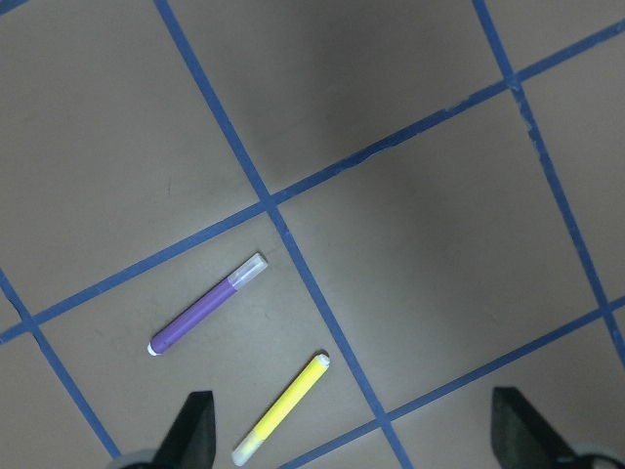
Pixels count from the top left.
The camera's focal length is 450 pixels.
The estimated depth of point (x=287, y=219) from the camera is 0.384 m.
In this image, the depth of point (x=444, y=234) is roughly 0.399 m.
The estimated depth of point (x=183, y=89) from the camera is 0.360 m.
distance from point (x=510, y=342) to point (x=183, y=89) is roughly 0.364 m
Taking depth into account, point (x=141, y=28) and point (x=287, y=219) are 0.187 m apart.
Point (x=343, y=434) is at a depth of 0.421 m.
